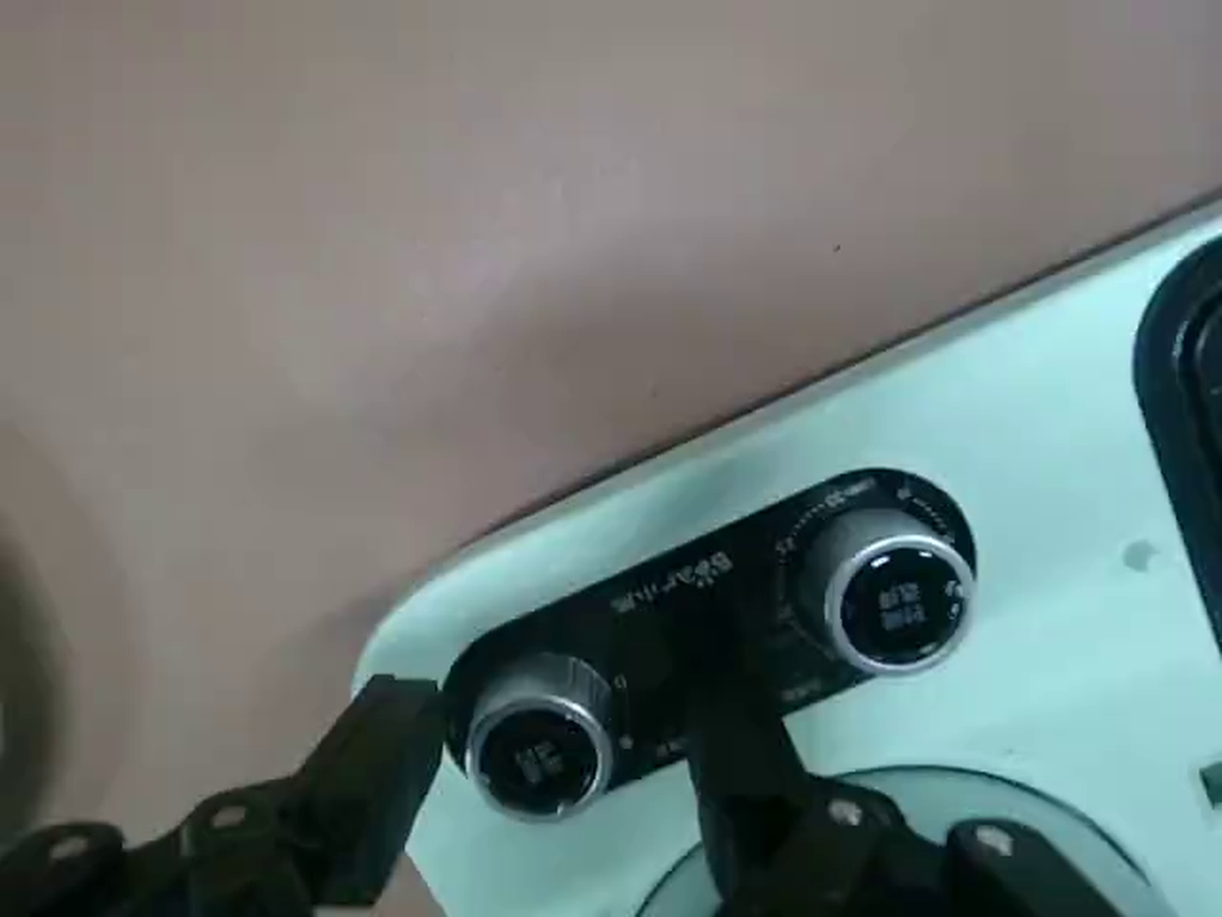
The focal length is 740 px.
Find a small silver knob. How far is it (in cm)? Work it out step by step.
Pixel: (541, 749)
Opposite edges: (539, 656), (539, 820)
Span in the image = 820 − 656 = 164 px
Real span ≈ 3.6 cm
Depth = focal length × real span / span in the image = 740 × 3.6 / 164 = 16.2 cm
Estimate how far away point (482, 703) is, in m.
0.17
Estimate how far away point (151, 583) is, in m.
0.23
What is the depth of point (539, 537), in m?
0.17
